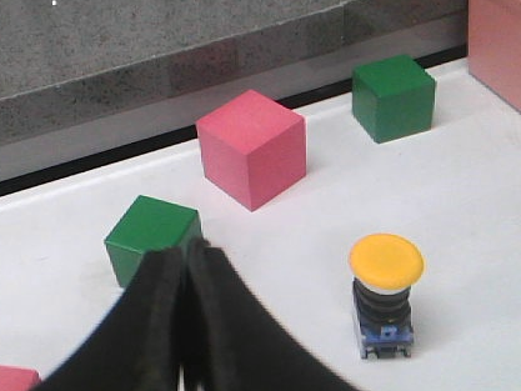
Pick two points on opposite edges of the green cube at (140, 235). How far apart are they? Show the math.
Real size ≈ 6.2 cm
Opposite edges: (109, 257), (184, 206)
Apparent size = √((184 − 109)² + (257 − 206)²) = 91 px
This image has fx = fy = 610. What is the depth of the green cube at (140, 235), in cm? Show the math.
Depth = focal length × real size ÷ apparent size = 610 × 6.2 ÷ 91 = 41.6 cm
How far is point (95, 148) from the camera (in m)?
0.531
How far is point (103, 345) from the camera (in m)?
0.079
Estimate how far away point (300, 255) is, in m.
0.440
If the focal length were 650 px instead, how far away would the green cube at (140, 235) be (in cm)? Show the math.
Depth = focal length × real size ÷ apparent size = 650 × 6.2 ÷ 91 = 44.3 cm
